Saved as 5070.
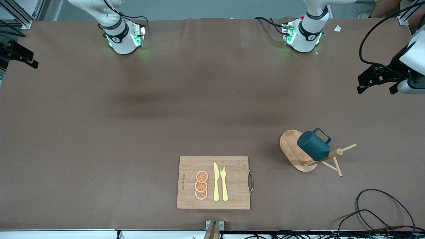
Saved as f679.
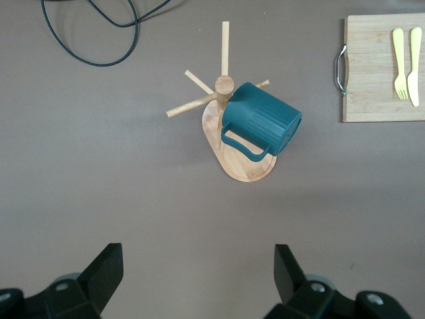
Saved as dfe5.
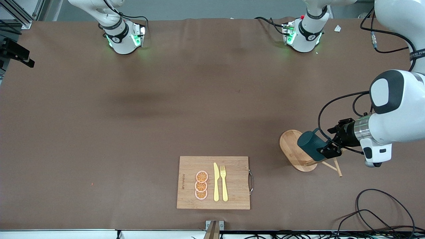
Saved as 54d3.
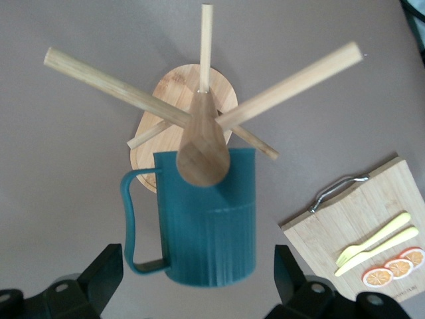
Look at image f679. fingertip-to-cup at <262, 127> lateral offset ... Right 7.6 centimeters
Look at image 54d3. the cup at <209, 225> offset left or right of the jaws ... Right 0.7 centimeters
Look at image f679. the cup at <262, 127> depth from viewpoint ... 35.9 centimeters
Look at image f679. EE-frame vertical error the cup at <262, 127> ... Up 9.5 centimeters
